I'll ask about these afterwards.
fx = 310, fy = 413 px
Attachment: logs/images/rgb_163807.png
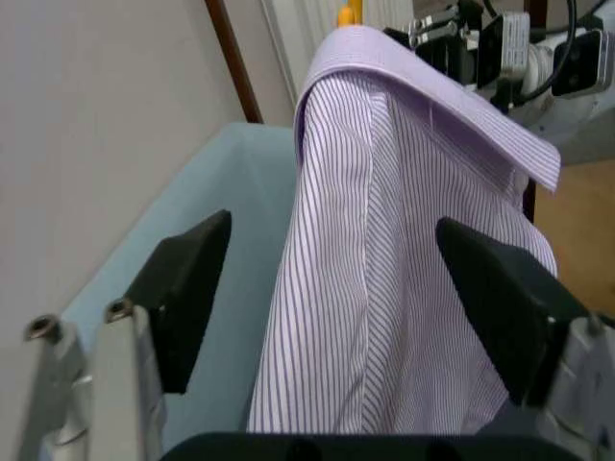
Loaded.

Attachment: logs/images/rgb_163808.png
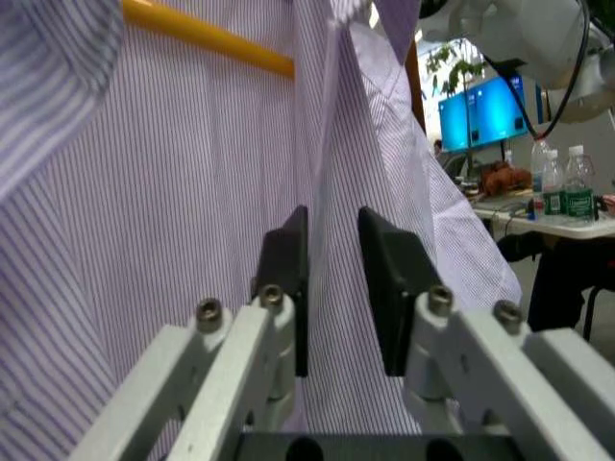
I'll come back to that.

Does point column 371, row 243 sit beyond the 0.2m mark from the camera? No.
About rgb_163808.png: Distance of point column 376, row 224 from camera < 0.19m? Yes.
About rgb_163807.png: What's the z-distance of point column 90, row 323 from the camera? Roughly 0.514m.
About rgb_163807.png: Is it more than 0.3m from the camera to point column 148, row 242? Yes.
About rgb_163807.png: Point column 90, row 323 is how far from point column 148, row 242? Roughly 0.163m.
